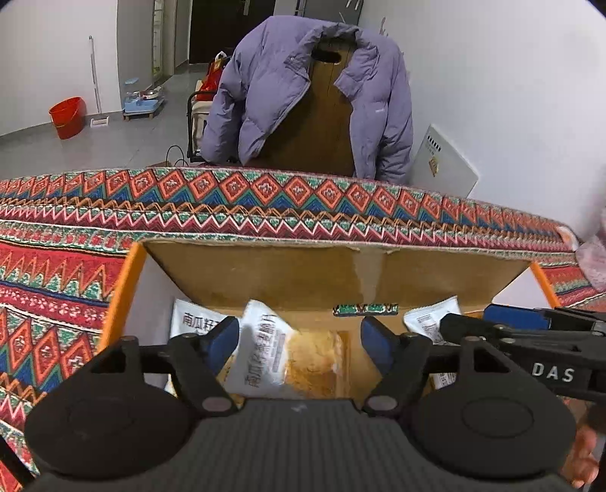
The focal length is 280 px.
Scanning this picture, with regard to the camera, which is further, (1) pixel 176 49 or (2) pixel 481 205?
(1) pixel 176 49

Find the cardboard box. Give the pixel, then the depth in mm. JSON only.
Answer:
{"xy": [341, 273], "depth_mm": 188}

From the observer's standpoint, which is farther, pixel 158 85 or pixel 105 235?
pixel 158 85

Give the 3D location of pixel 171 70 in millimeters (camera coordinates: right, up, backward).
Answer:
(-1686, 2350, -2825)

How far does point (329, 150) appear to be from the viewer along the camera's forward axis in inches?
35.54

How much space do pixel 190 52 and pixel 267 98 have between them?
384.7 centimetres

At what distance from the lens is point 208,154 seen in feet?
3.317

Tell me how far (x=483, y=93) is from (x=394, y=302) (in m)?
1.026

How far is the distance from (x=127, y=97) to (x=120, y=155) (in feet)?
2.503

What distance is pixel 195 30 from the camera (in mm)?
2956

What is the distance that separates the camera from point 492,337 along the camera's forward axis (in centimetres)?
12.3

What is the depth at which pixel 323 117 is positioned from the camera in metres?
0.833

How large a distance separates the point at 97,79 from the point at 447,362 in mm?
2738

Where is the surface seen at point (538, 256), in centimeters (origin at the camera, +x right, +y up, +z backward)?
(37.6, -0.6, -33.1)

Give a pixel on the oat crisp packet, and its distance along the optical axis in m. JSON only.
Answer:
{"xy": [289, 358], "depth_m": 0.164}

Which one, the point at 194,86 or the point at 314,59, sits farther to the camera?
the point at 194,86

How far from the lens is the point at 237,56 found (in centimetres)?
72.1

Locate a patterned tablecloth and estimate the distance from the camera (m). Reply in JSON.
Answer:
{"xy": [264, 204], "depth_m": 0.288}

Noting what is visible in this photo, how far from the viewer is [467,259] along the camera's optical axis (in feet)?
0.642

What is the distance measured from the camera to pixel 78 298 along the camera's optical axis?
7.01 inches
